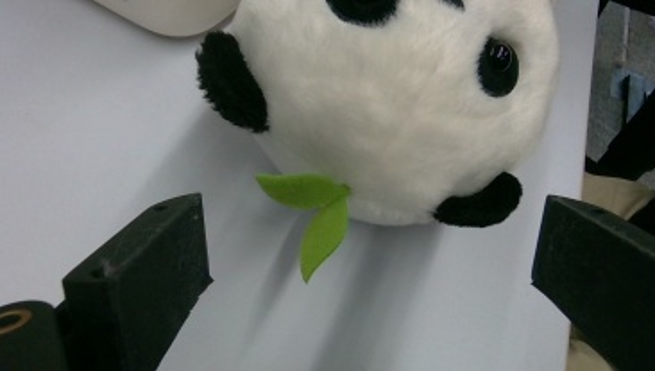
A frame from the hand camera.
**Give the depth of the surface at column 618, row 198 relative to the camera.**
approximately 36.7 centimetres

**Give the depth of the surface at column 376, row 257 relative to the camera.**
approximately 18.9 centimetres

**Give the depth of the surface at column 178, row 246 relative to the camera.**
approximately 8.3 centimetres

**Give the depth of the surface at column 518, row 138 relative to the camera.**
approximately 14.2 centimetres

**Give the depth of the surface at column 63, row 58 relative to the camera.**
approximately 22.0 centimetres

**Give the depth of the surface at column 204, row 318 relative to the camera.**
approximately 16.6 centimetres

